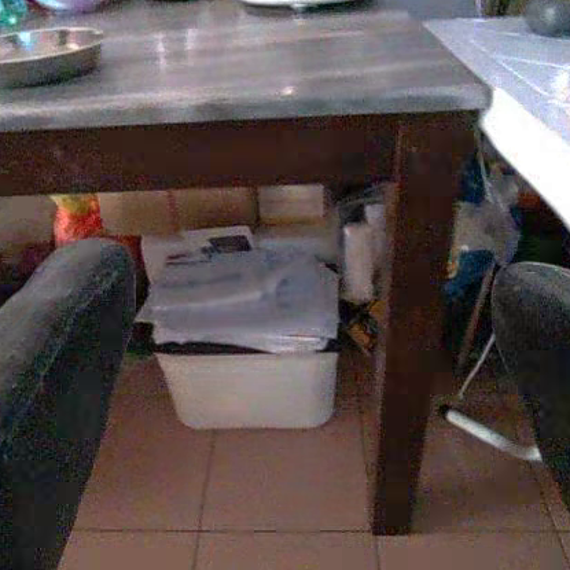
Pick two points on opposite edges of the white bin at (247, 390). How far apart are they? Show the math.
True span ≈ 28.9 cm
Edge pixels: (169, 391), (336, 390)
Span in pixels = sqrt((336 - 169)^2 + (391 - 390)^2) = 167 px
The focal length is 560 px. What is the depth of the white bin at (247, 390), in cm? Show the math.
Distance = focal length * true span / span in pixels = 560 * 28.9 / 167 = 96.9 cm
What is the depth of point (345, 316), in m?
1.048
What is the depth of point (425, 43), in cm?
57.5
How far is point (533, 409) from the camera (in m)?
0.090
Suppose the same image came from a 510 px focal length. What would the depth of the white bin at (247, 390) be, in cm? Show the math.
Distance = focal length * true span / span in pixels = 510 * 28.9 / 167 = 88.3 cm
